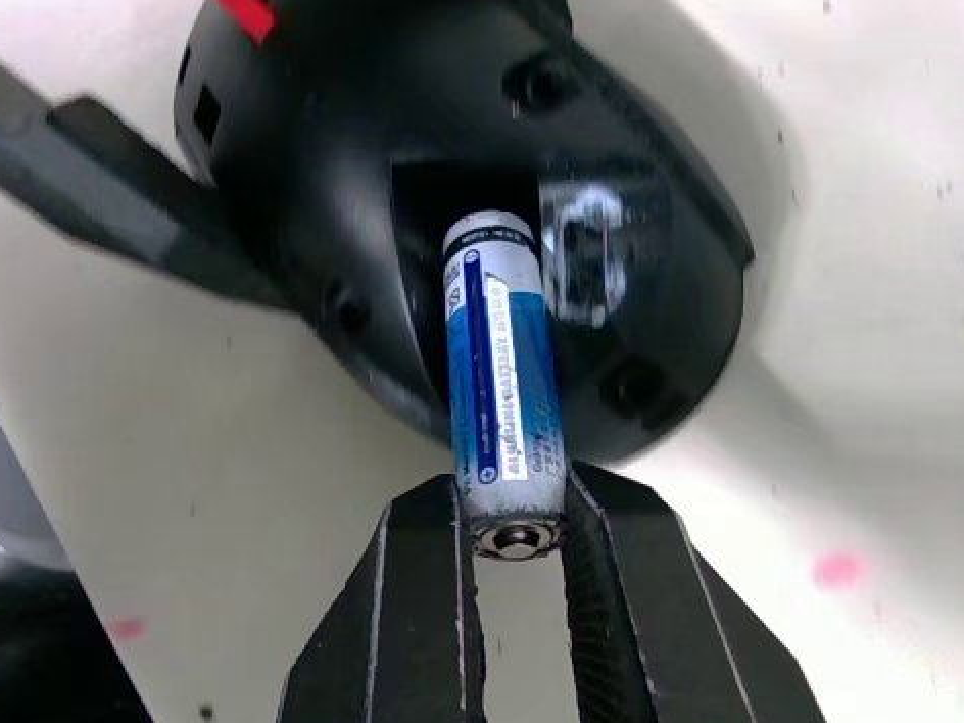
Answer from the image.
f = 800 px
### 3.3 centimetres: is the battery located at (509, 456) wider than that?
no

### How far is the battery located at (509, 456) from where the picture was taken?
I'd estimate 95 millimetres.

